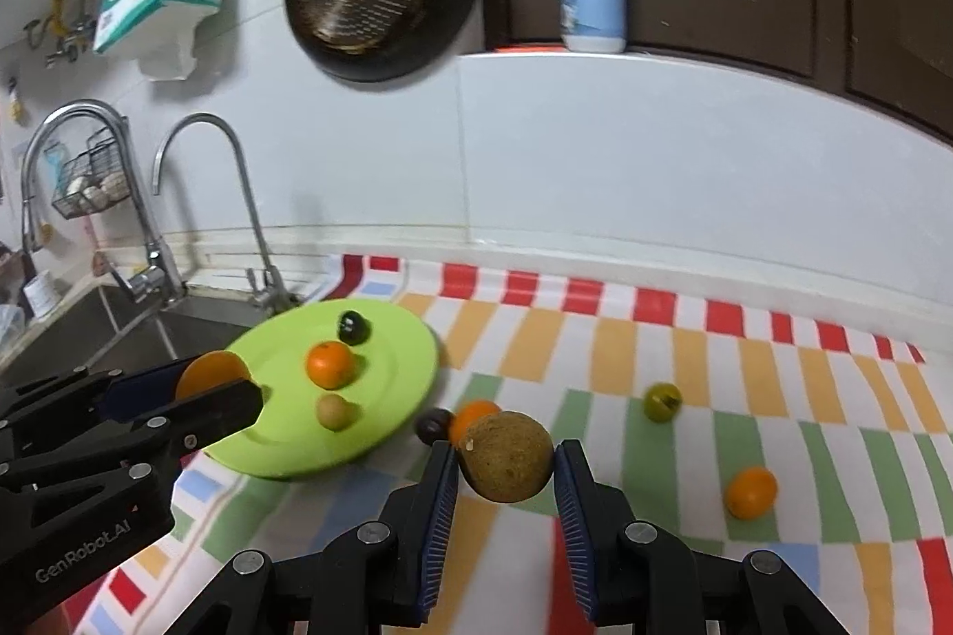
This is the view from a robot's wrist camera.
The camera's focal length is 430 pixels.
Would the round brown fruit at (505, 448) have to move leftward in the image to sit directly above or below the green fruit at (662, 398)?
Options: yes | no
no
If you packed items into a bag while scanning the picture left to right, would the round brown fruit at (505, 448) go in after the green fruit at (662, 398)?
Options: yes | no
no
